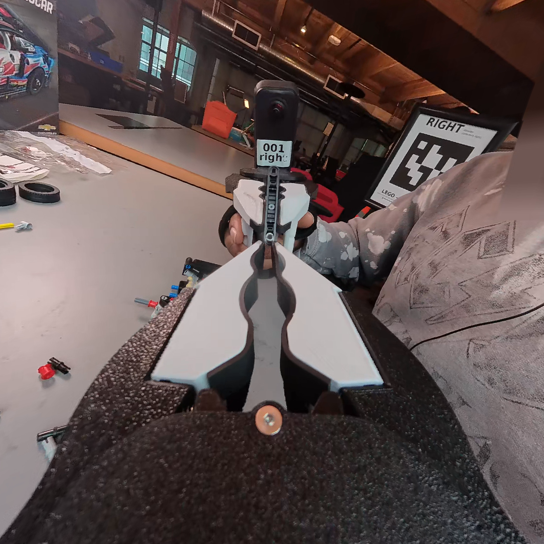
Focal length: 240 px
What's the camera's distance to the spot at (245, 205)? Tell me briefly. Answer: The camera is 17.5 centimeters from the spot at (245, 205).
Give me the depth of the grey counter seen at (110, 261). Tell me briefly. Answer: Looks like 28.8 centimeters.
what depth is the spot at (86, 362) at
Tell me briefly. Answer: 18.5 centimeters.
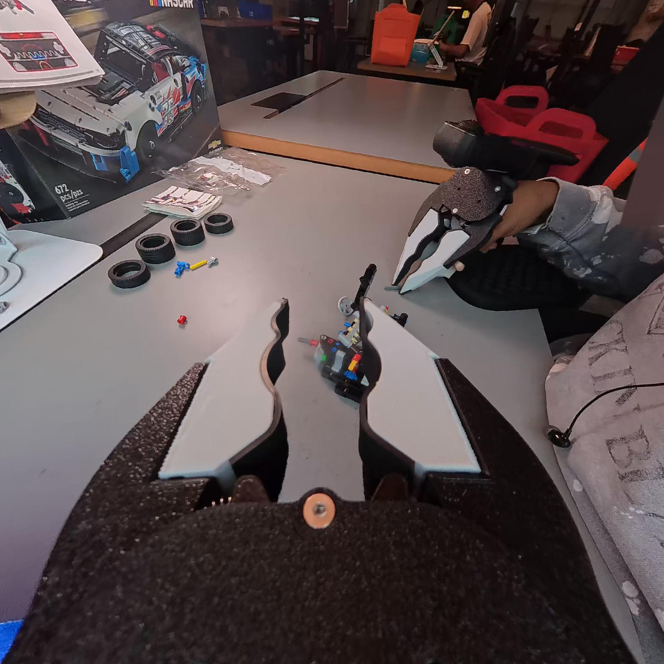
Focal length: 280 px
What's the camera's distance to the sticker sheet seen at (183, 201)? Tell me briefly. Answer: The camera is 47.8 centimeters from the sticker sheet seen at (183, 201).
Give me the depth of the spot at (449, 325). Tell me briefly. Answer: Looks like 34.1 centimeters.
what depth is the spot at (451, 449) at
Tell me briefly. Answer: 6.7 centimeters.
